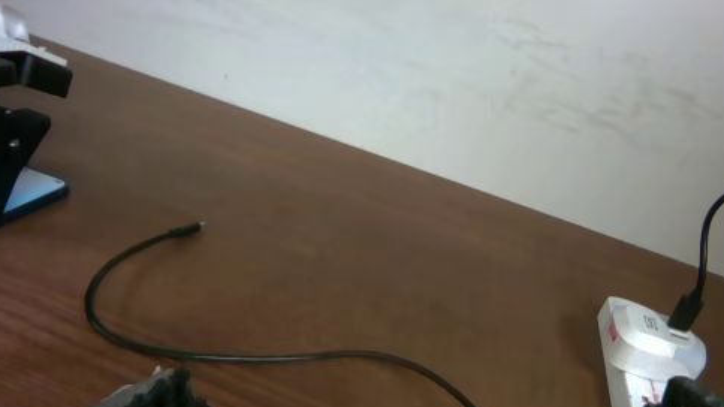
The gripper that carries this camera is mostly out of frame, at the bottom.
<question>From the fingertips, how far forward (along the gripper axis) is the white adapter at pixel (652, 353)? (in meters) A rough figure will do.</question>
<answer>around 0.20 m</answer>
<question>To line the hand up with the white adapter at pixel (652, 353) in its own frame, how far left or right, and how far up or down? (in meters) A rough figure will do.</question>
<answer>right 0.16 m, then down 0.16 m</answer>
